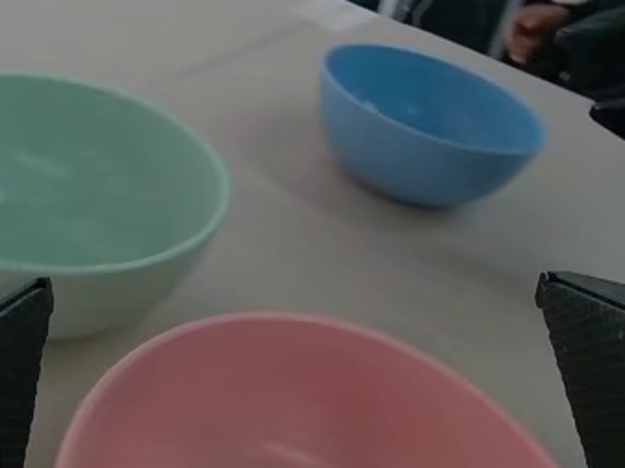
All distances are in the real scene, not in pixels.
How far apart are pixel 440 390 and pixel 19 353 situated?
0.517ft

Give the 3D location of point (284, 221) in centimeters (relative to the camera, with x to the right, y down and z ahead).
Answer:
(-1.5, -0.6, 37.4)

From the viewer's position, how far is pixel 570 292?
9.9 cm

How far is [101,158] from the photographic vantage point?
0.308 meters

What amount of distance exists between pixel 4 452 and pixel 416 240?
33.2 cm

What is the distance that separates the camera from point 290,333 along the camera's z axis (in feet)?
0.729

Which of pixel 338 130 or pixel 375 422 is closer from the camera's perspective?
pixel 375 422

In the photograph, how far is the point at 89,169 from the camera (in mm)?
308

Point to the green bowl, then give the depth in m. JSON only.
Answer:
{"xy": [36, 186], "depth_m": 0.306}

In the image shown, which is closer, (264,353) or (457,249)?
(264,353)

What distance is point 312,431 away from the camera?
23.4cm

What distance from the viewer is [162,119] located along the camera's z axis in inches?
11.77

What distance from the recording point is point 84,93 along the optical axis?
302mm

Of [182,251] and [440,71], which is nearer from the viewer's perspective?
[182,251]

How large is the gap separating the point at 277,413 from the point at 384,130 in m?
0.180

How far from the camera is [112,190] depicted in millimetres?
305

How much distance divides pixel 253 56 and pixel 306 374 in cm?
37.6

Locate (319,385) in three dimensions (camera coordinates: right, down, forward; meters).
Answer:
(0.002, 0.047, 0.230)
